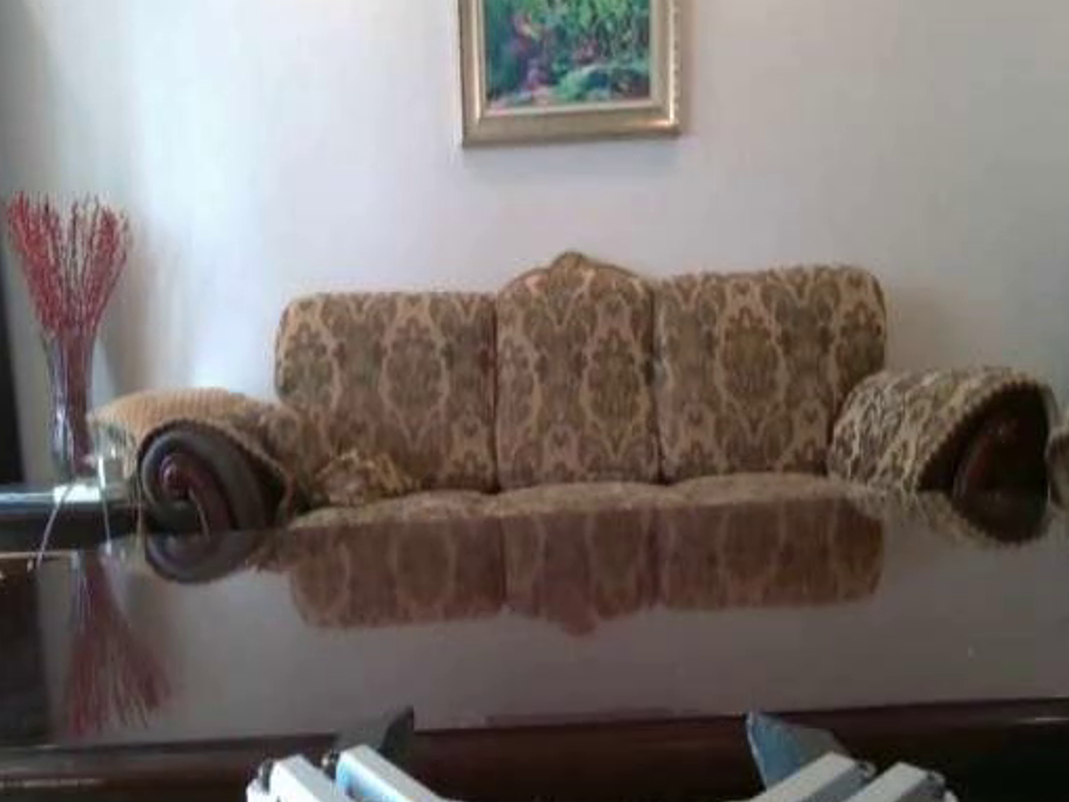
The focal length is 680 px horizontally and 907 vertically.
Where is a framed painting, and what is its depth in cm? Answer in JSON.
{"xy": [561, 64], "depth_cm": 250.4}
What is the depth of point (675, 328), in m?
2.273
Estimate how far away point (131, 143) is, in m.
2.584
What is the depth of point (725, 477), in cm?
214.9
